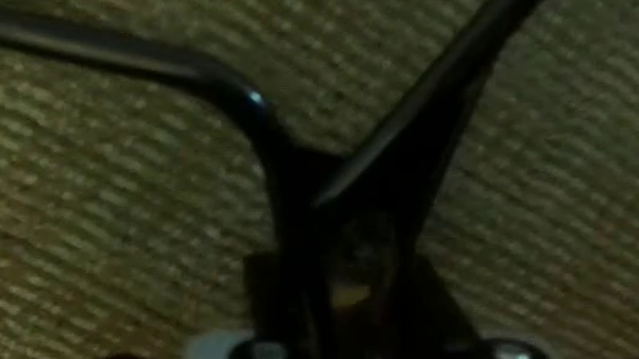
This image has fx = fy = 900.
Q: Tell me the distance between pixel (515,164) and pixel (155,117). (Unit: cm)
A: 7.4 cm
Q: Range to pixel (346,6) (cm)?
A: 16.3 cm
Q: Depth to pixel (554,103), please. (Unit: cm)
A: 18.7 cm
Q: Does the camera see pixel (205,279) at a greater distance than pixel (225,97)?
A: yes
Q: Which has the larger distance to the camera, pixel (133,98) or pixel (515,164)?
A: pixel (515,164)
Q: What distance is there between pixel (205,279) and pixel (225,97) (cm)?
A: 4.1 cm
Q: What's the z-distance of pixel (155,117) from the camera (cm)?
A: 15.9 cm
Q: Please determine how far apart pixel (133,98) and pixel (346,6) are. (Unit: cm)
A: 4.1 cm
